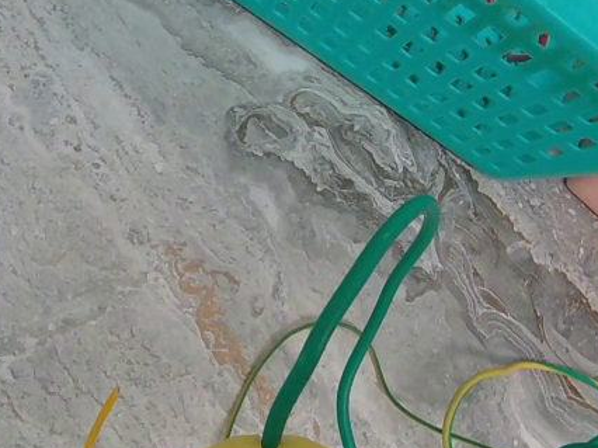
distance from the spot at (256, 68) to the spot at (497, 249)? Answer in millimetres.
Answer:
It's about 127 millimetres.
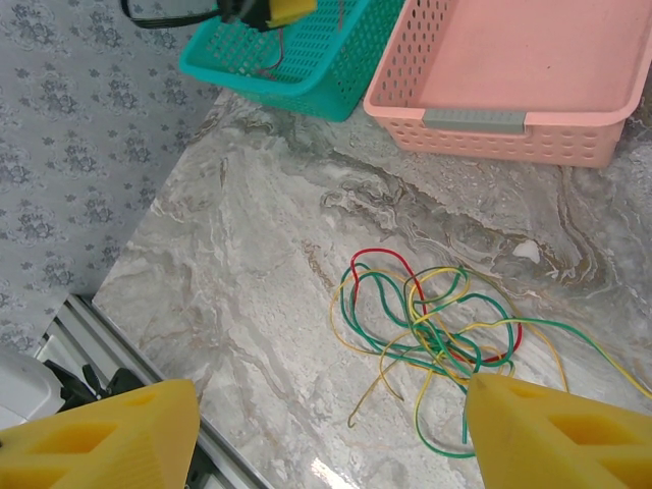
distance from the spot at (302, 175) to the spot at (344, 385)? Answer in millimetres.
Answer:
It's about 252 millimetres.
